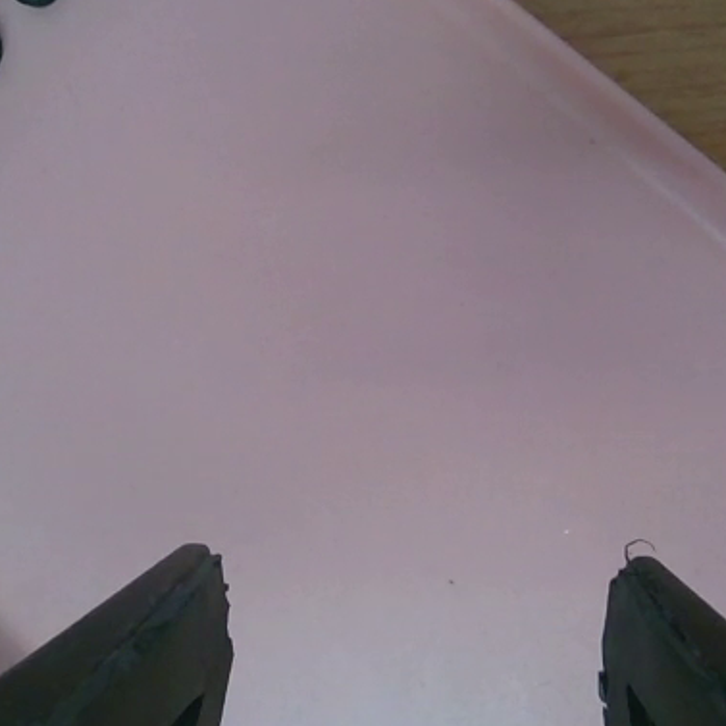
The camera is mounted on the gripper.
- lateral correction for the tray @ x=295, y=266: left
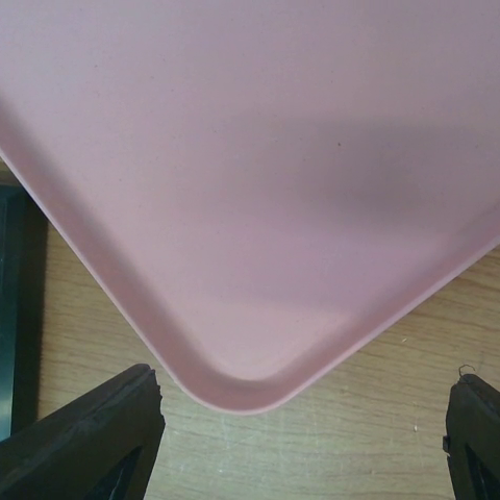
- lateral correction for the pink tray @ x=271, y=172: left
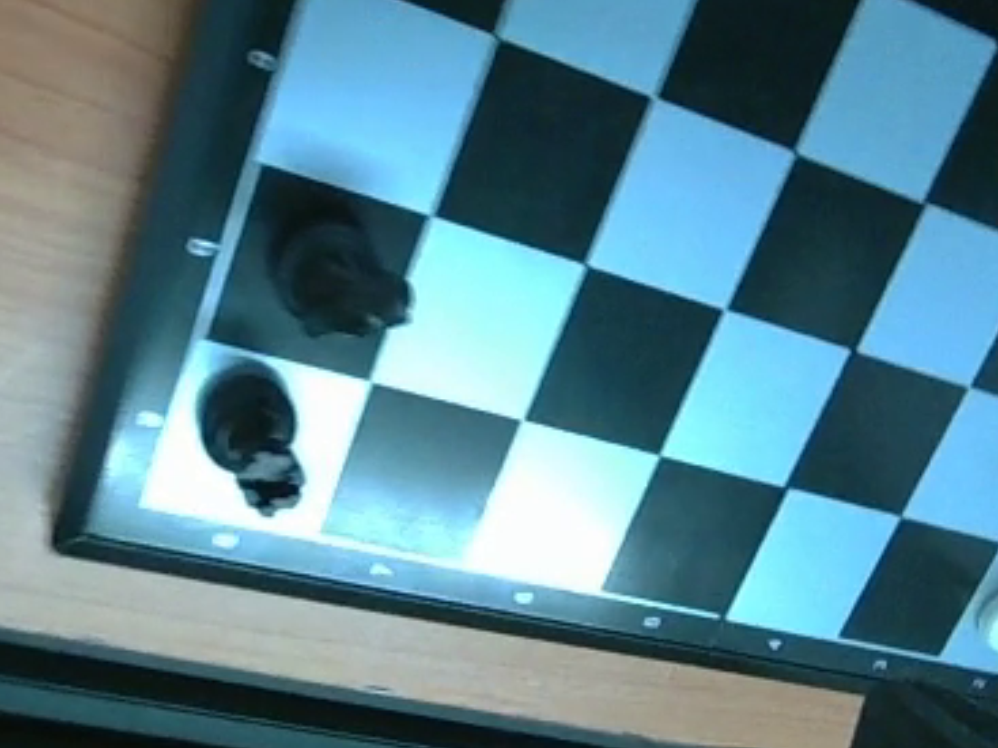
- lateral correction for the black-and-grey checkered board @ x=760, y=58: right
